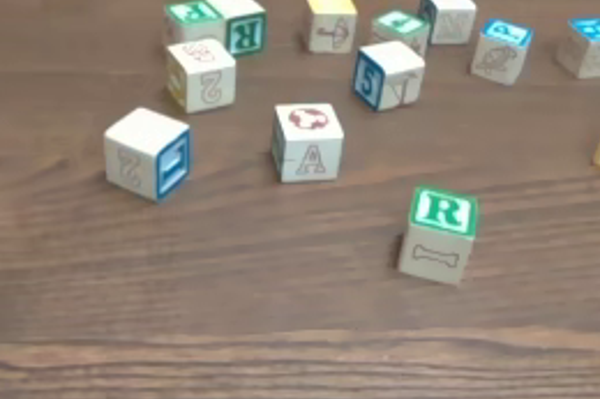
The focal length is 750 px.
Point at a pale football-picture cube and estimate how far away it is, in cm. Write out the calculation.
Location: (305, 125)
Edge pixels: (308, 104), (308, 181)
Size in the image = 181 − 104 = 77 px
Physical size ≈ 4.0 cm
Depth = focal length × physical size / size in the image = 750 × 4.0 / 77 = 39.0 cm
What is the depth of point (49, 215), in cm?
35.1
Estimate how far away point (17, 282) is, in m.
0.316
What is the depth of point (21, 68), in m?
0.451
